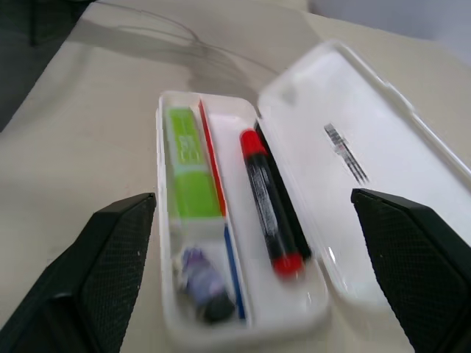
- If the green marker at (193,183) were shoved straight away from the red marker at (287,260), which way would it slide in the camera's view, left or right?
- left
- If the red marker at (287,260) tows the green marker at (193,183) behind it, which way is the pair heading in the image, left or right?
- right
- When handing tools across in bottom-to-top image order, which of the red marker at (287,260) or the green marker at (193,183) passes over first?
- the red marker
